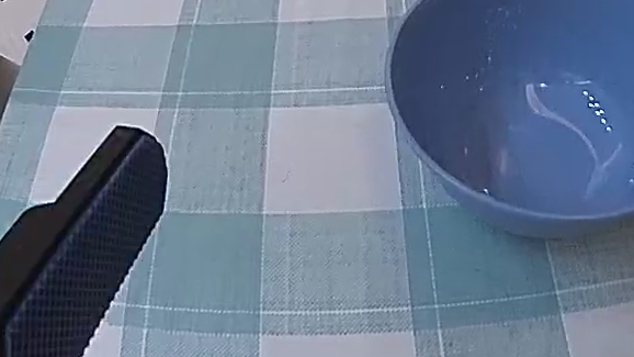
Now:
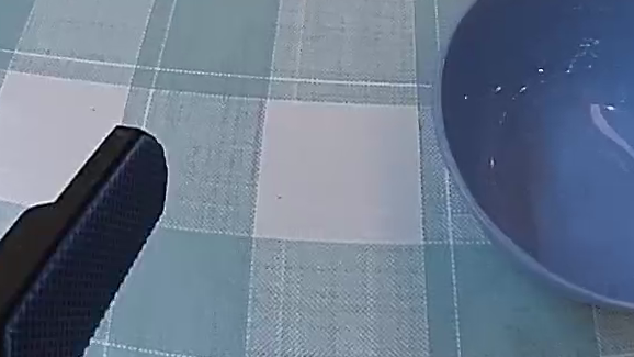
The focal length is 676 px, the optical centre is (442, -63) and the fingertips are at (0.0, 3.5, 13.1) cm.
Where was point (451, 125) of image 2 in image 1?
[403, 99]
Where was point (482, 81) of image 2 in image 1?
[432, 73]
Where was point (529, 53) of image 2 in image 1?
[468, 44]
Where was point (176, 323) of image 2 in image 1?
[203, 285]
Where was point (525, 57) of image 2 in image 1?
[465, 48]
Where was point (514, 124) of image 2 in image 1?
[472, 107]
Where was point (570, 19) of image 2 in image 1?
[500, 14]
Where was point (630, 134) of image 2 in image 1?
[560, 105]
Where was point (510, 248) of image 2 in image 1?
[470, 196]
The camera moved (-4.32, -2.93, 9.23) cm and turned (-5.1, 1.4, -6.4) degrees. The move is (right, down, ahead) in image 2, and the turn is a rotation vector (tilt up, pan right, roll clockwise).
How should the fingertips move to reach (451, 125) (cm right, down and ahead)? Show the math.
In image 1: (403, 99)
Lens distortion: small
Corrected for the turn = (403, 99) rotated by (5.1, -1.4, 6.4) degrees = (373, 31)
Shift in y = 31 − 125 = -94 px
Pixels from centre = 31 − (-63) = 94 px
Depth = (focal length × move down − pixels from centre × move ahead) / shift = (676 × (-2.93) − 94 × 9.23) / (-94) = (-1980.68 − 867.62) / (-94) = -2848.3 / (-94) = 30.3 cm
Right of the camera ≈ 0.4 cm
Down from the camera ≈ 8.7 cm
From the fingertips = (right, down, depth) − fingertips = (0.4, 8.7, 30.3) − (0.0, 3.5, 13.1) = (0.4, 5.2, 17.2) cm
Is that point where the fingertips would close? no
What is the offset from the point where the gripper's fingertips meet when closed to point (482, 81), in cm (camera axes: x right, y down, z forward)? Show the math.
In image 1: (432, 73)
Lens distortion: small
Corrected for the turn = (432, 73) rotated by (5.1, -1.4, 6.4) degrees = (404, 9)
Shift in x = 404 − 482 = -78 px
Pixels from centre = 404 − 442 = -38 px
Depth = (focal length × move right − pixels from centre × move ahead) / shift = (676 × (-4.32) − (-38) × 9.23) / (-78) = (-2920.32 − (-350.74)) / (-78) = -2569.58 / (-78) = 32.9 cm
Right of the camera = (x − centre x) × depth / focal length = (482 − 442) × 32.9 / 676 = 1.9 cm
Down from the camera = (y − centre y) × depth / focal length = (81 − (-63)) × 32.9 / 676 = 7.0 cm
From the fingertips = (right, down, depth) − fingertips = (1.9, 7.0, 32.9) − (0.0, 3.5, 13.1) = (1.9, 3.5, 19.8) cm
Is that point where the fingertips would close? no
